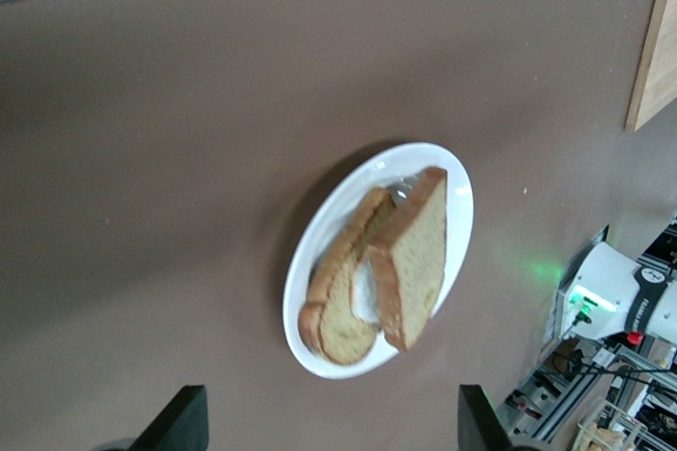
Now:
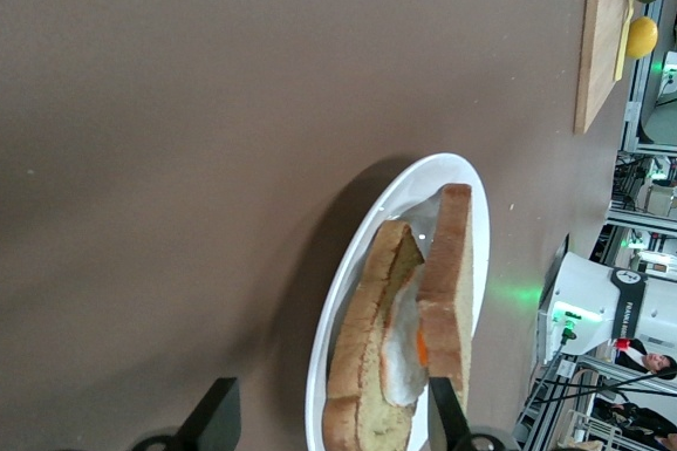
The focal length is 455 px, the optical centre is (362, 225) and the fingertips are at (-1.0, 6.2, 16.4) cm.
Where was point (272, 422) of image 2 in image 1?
[270, 309]
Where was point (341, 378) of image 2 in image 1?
[316, 288]
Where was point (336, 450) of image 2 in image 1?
[306, 334]
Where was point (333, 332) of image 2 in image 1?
[319, 258]
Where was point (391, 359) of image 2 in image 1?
[358, 285]
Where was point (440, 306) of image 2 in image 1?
[380, 251]
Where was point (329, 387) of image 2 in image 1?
[308, 293]
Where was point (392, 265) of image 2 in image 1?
[370, 220]
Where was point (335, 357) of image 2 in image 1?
[316, 275]
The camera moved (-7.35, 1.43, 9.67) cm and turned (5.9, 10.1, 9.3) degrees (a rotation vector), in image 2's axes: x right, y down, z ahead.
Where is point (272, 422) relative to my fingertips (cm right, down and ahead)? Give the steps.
Same point in image 1: (270, 309)
Lens distortion: small
With the camera's turn undone = (270, 309) rotated by (-5.9, -10.1, -9.3) degrees = (199, 386)
Disparity in x = 199 − 272 = -73 px
Pixels from centre = 199 − 362 = -163 px
Depth = (focal length × move right − pixels from centre × move ahead) / disparity = (455 × (-7.35) − (-163) × 9.67) / (-73) = (-3344.25 − (-1576.21)) / (-73) = -1768.04 / (-73) = 24.2 cm
Right of the camera = (x − centre x) × depth / focal length = (272 − 362) × 24.2 / 455 = -4.8 cm
Down from the camera = (y − centre y) × depth / focal length = (422 − 225) × 24.2 / 455 = 10.5 cm
Offset = (right, down, depth) − fingertips = (-4.8, 10.5, 24.2) − (-1.0, 6.2, 16.4) = (-3.8, 4.3, 7.8) cm
Would the fingertips close on that exact spot? no
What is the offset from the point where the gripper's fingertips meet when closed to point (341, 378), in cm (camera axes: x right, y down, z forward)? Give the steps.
Same point in image 1: (316, 288)
Lens distortion: small
With the camera's turn undone = (316, 288) rotated by (-5.9, -10.1, -9.3) degrees = (247, 353)
Disparity in x = 247 − 341 = -94 px
Pixels from centre = 247 − 362 = -115 px
Depth = (focal length × move right − pixels from centre × move ahead) / disparity = (455 × (-7.35) − (-115) × 9.67) / (-94) = (-3344.25 − (-1112.05)) / (-94) = -2232.2 / (-94) = 23.7 cm
Right of the camera = (x − centre x) × depth / focal length = (341 − 362) × 23.7 / 455 = -1.1 cm
Down from the camera = (y − centre y) × depth / focal length = (378 − 225) × 23.7 / 455 = 8.0 cm
Offset = (right, down, depth) − fingertips = (-1.1, 8.0, 23.7) − (-1.0, 6.2, 16.4) = (-0.1, 1.8, 7.3) cm
Would the fingertips close on that exact spot? no
